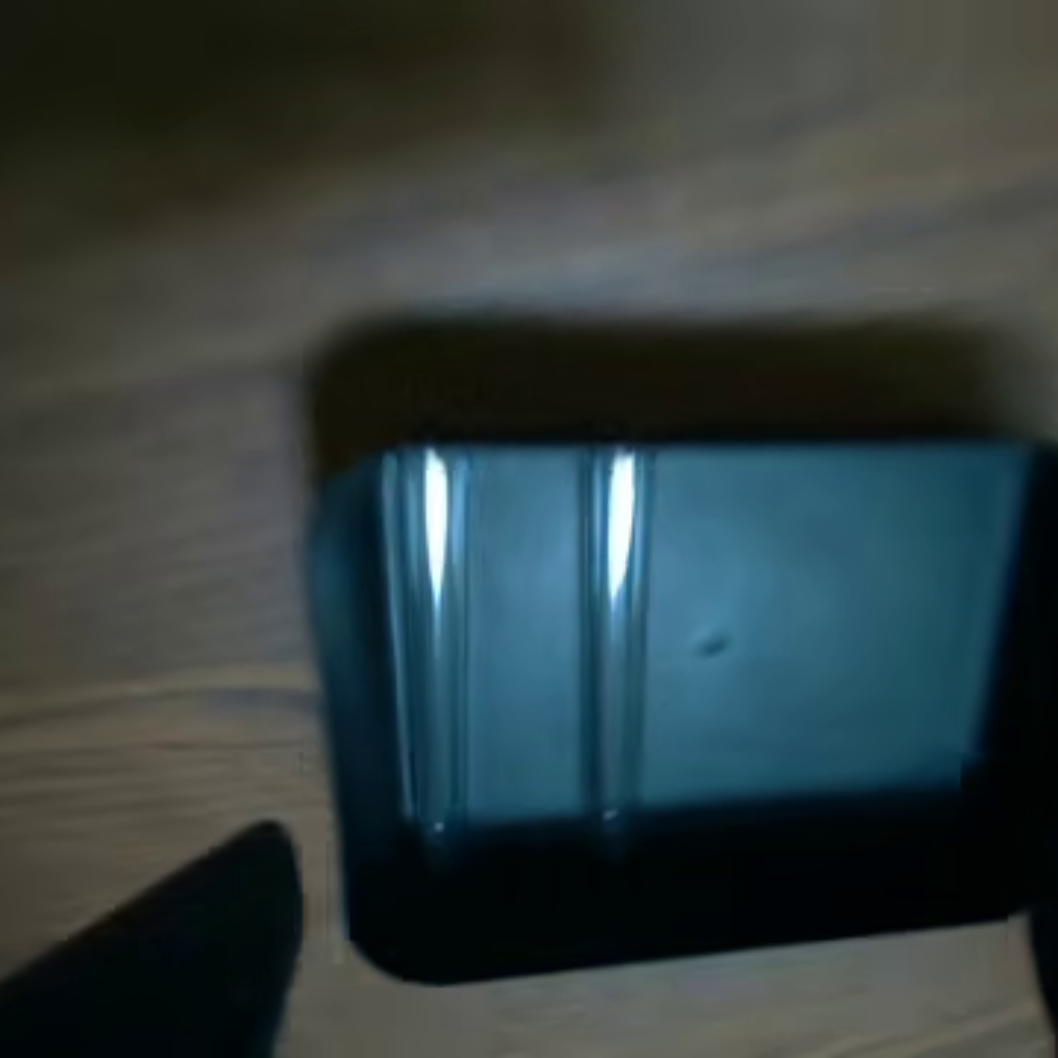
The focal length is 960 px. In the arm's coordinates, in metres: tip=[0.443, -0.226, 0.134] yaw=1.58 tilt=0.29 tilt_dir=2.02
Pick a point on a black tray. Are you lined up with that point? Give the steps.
Black tray: at (715, 665)
Spot straight below the gripper: (541, 485)
Error right in the picture ≈ 0.044 m
Error up in the picture ≈ -0.053 m
Picture right, in the arm's axes = (cos(yaw), sin(yaw)) = (cos(1.58), sin(1.58)) = (-0.009, 1.000)
Picture up, in the arm's axes = (-sin(yaw), cos(yaw)) = (-1.000, -0.009)
Move = error right × picture right + error up × picture up = 0.044 × (-0.009, 1.000) + (-0.053) × (-1.000, -0.009) = (0.053, 0.044) m
New position = tip + move = (0.443, -0.226) + (0.053, 0.044) = (0.496, -0.182) m
Distance to move = √(0.053² + 0.044²) = 0.069 m
Lined up (within 0.02 m)? 0.069 ≥ 0.02, so no
